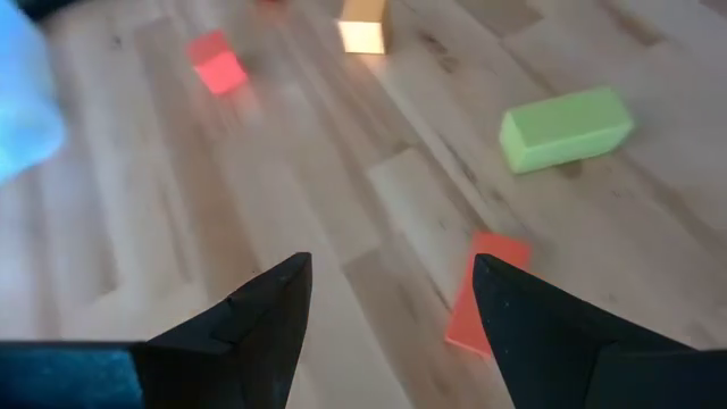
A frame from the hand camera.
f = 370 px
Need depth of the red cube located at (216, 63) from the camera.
about 0.275 m
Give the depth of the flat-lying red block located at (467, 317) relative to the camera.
about 0.186 m
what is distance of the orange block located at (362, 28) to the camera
about 0.266 m
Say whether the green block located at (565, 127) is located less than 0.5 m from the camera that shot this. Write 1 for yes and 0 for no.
1
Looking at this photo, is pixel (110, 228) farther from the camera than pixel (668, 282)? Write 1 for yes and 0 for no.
1
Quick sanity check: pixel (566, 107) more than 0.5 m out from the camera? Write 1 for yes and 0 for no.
0
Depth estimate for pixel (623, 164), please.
about 0.218 m
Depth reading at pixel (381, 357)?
about 0.196 m
